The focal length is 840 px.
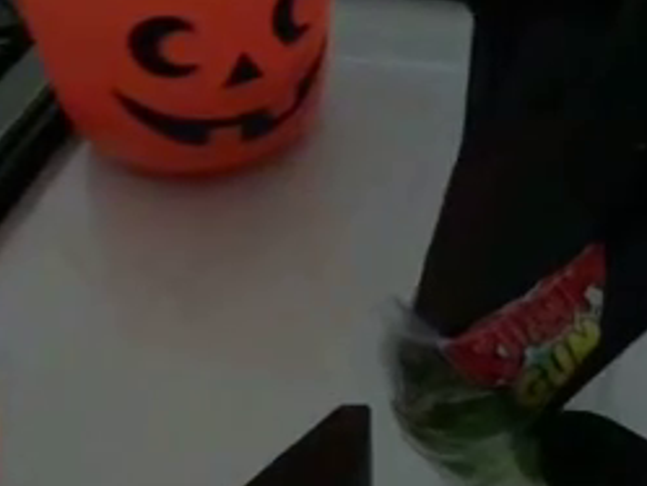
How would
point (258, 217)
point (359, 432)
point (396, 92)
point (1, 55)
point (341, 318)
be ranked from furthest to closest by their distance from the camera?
point (1, 55)
point (396, 92)
point (258, 217)
point (341, 318)
point (359, 432)

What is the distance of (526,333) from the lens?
0.10m

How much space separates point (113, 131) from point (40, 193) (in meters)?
0.06

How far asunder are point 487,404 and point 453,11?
1.750 ft

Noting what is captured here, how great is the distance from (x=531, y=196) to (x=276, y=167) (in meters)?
0.39

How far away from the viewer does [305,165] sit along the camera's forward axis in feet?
1.56

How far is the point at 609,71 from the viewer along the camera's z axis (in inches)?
3.74

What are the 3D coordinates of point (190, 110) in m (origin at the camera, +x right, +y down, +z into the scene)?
(-0.063, -0.063, 0.421)

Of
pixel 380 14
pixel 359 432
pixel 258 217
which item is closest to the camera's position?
pixel 359 432

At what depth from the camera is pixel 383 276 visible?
41.0 cm

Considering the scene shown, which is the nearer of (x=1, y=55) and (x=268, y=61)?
(x=268, y=61)

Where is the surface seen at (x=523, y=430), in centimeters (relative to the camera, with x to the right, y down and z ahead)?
(2.5, 2.4, 10.3)

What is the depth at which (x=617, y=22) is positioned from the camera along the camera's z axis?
9.7cm

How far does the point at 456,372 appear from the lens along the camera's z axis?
9.8 cm

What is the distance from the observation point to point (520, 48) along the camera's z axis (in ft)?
0.33

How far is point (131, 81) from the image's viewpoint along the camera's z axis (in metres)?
0.41

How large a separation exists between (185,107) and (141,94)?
21mm

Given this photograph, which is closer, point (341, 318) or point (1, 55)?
point (341, 318)

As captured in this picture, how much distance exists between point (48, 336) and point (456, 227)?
33.3cm

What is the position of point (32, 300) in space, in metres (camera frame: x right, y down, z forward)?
(-0.136, 0.028, 0.411)

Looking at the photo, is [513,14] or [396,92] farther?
[396,92]

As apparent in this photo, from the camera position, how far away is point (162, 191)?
46.5cm

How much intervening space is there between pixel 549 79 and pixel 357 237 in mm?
335
